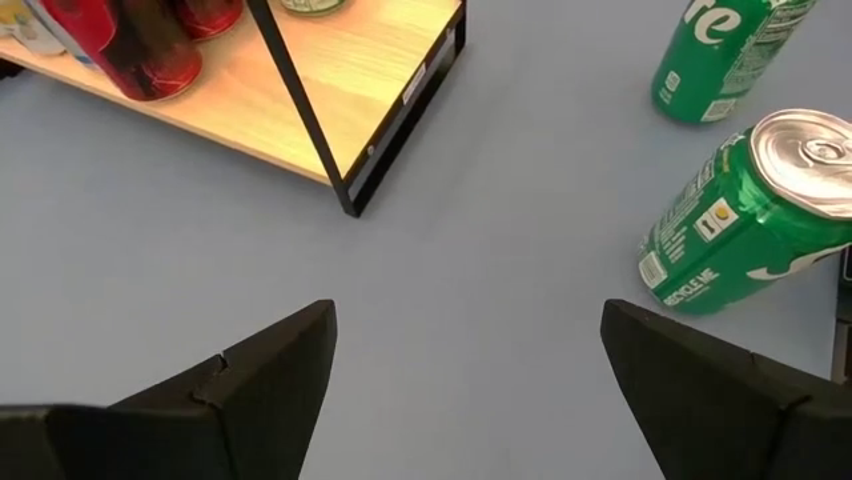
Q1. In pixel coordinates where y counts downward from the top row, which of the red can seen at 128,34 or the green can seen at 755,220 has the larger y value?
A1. the green can

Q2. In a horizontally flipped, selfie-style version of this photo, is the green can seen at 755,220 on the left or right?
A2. left

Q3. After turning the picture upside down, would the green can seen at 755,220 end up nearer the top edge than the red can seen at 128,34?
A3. yes

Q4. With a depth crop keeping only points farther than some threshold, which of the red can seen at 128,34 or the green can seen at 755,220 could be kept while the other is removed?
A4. the red can

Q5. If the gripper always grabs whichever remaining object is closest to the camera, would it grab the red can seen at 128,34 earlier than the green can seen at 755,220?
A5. no

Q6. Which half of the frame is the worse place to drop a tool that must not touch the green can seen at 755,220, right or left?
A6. right

